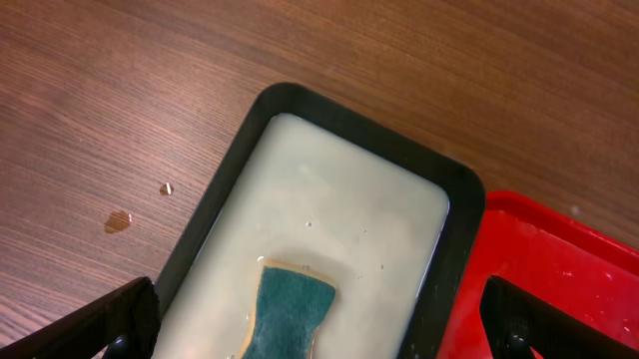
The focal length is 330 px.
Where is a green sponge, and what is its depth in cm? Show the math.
Position in the image: (296, 292)
Opposite edges: (254, 308), (319, 325)
Apparent size = √((319 - 254)² + (325 - 308)²) = 67 px
Real size ≈ 5.0 cm
Depth = focal length × real size / apparent size = 330 × 5.0 / 67 = 24.6 cm
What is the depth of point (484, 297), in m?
0.094
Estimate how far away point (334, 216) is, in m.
0.262
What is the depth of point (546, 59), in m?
0.324
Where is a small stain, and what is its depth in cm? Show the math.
Position in the image: (118, 222)
Opposite edges: (106, 221), (131, 221)
Apparent size = 131 - 106 = 25 px
Real size ≈ 1.8 cm
Depth = focal length × real size / apparent size = 330 × 1.8 / 25 = 23.8 cm
